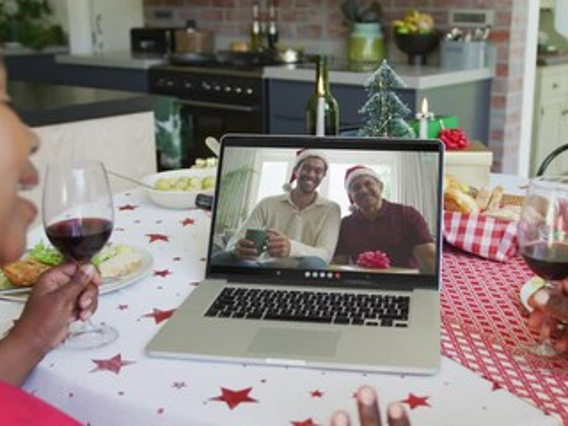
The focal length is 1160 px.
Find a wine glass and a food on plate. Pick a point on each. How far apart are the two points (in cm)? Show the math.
Wine glass: pixel (78, 229), depth: about 153.7 cm
Food on plate: pixel (50, 258), depth: about 170.6 cm
Offset in the image plane: about 9.2 cm
Depth offset = 170.6 - 153.7 = 16.9 cm
Total distance = sqrt(offset in the image plane^2 + depth offset^2) = sqrt(9.2^2 + 16.9^2) = 19.2 cm
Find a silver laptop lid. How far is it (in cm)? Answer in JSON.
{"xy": [354, 245], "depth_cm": 163.7}
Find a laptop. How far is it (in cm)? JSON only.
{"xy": [348, 281], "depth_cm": 162.9}
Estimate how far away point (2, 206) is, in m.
1.193
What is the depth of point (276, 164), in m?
1.685
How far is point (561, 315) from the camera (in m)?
1.451
